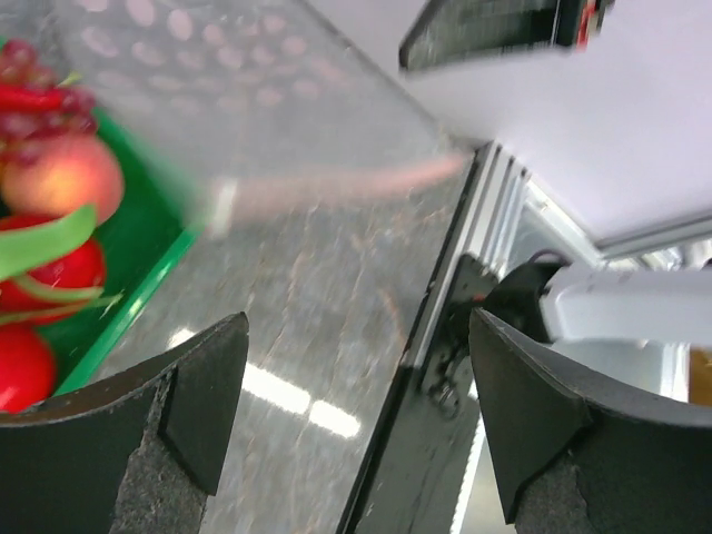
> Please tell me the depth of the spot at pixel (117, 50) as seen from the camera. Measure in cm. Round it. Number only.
41
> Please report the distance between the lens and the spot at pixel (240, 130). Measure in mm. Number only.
453
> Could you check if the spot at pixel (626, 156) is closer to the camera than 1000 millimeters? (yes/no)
yes
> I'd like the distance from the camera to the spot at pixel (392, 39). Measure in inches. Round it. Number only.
22
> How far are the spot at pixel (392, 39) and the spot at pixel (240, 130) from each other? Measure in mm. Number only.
257
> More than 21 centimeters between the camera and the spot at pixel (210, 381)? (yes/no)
no
